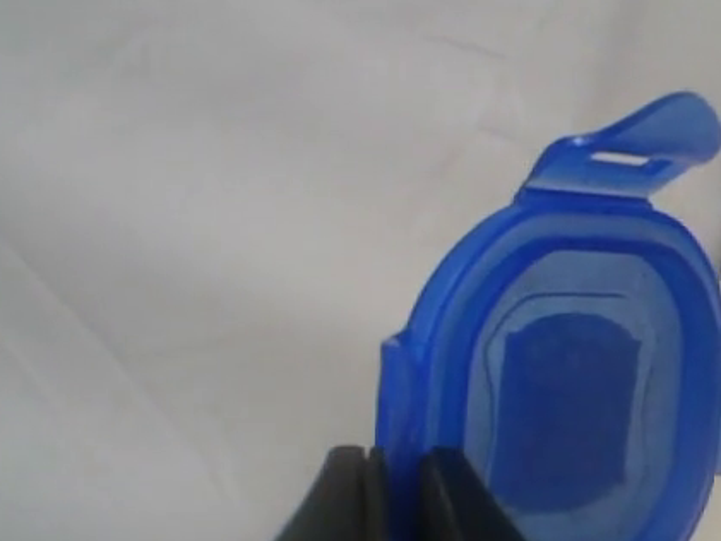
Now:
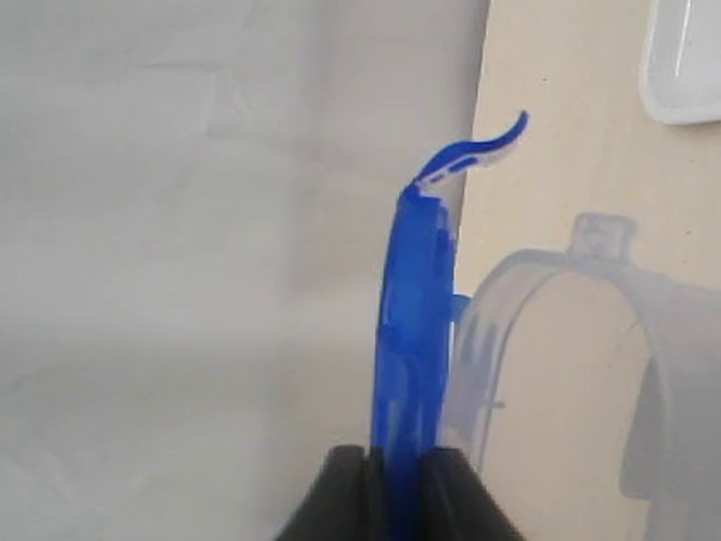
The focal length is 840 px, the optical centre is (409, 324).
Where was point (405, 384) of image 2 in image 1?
moved
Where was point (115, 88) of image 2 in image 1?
[397, 50]
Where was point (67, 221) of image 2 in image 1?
[311, 176]
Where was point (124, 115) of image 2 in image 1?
[398, 80]
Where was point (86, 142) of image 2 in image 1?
[353, 98]
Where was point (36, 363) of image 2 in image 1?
[236, 325]
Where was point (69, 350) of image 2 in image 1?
[275, 319]
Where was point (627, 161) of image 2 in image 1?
out of view
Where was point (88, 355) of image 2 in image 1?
[293, 331]
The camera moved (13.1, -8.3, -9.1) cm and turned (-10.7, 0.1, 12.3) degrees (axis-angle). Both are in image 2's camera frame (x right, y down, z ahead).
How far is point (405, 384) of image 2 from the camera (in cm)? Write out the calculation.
Match in image 1: it moved, so can't triangulate
Estimated depth ≈ 13.1 cm
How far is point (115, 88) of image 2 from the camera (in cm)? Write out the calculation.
Match in image 1: (397, 50)
Lens distortion: small
With the camera's turn undone = (397, 50) rotated by (10.7, -0.1, -12.3) degrees = (314, -126)
Shift in y = -126 − 88 = -214 px
Pixels from centre = -126 − 324 = -450 px
Depth = (focal length × move down − pixels from centre × move ahead) ÷ shift = (840 × (-8.3) − (-450) × (-9.1)) ÷ (-214) = (-6972 − 4095) ÷ (-214) = -11067 ÷ (-214) = 51.7 cm
